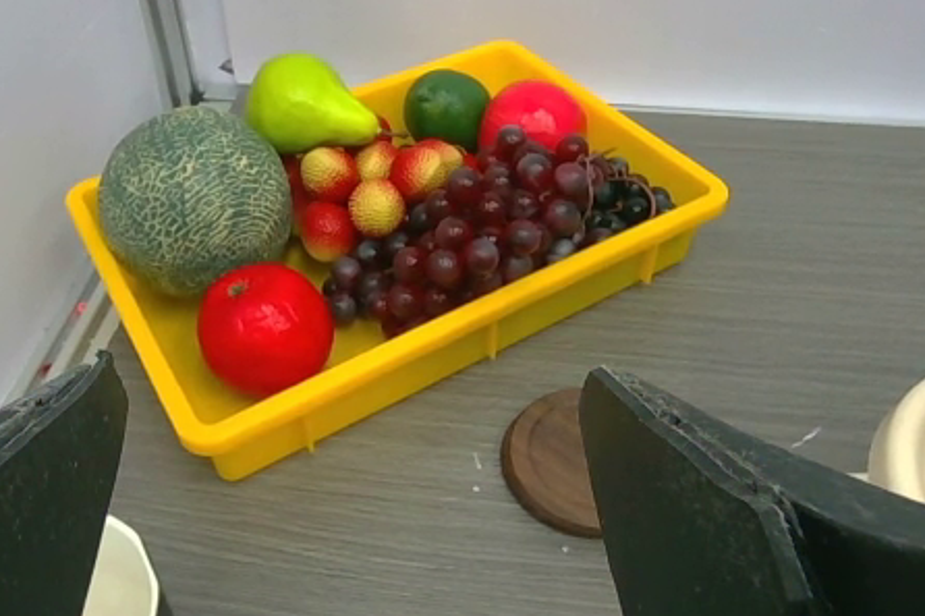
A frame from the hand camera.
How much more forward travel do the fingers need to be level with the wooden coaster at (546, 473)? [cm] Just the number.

11.7

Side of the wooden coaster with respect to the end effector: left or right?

right

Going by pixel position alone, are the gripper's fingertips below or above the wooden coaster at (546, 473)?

above

